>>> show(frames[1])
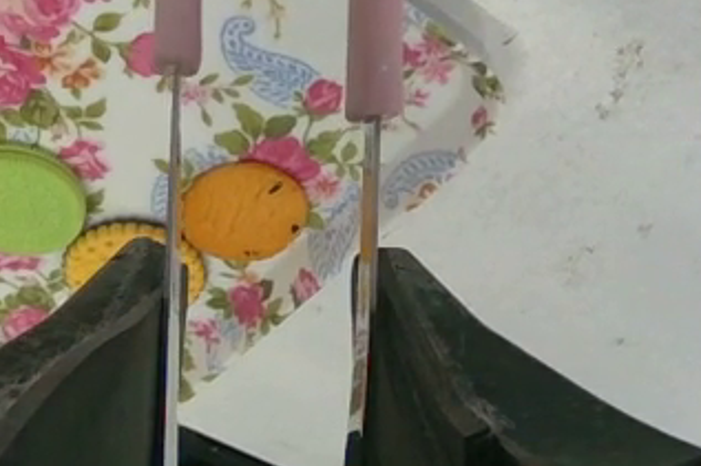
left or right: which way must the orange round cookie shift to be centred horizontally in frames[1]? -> Right
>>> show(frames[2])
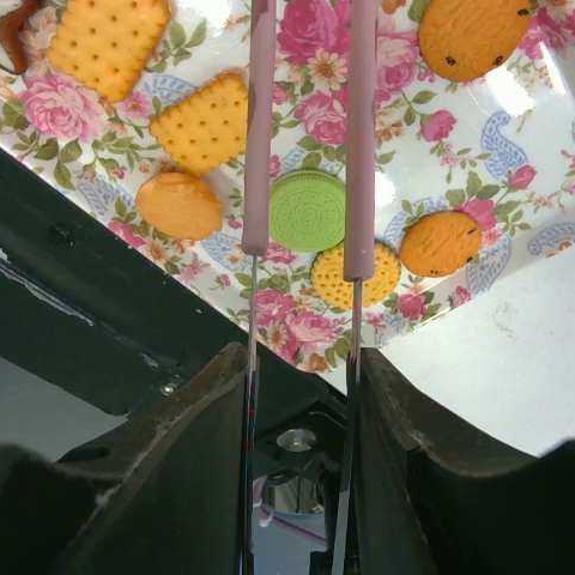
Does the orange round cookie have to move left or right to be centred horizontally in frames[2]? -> Left
